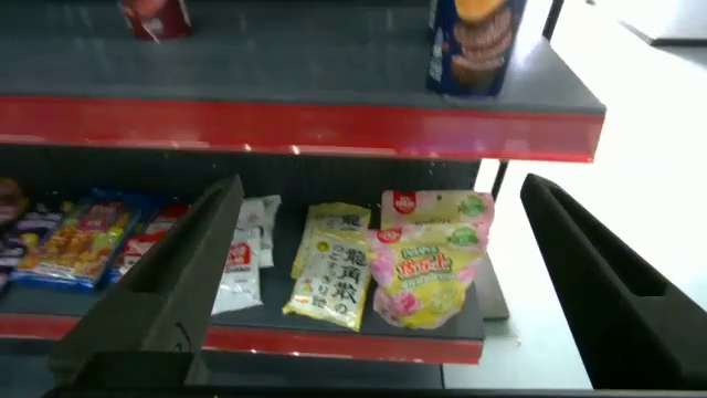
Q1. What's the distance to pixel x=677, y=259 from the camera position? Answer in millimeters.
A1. Around 1369 mm.

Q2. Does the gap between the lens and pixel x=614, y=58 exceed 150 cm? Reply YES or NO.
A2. YES.

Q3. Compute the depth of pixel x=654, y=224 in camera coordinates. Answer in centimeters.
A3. Estimated at 146.9 cm.

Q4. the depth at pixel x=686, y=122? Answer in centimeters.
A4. Looks like 190.0 cm.

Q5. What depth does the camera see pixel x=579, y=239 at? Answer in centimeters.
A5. Pixel x=579, y=239 sits about 9.5 cm away.

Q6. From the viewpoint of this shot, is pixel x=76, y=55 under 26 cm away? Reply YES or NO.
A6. NO.

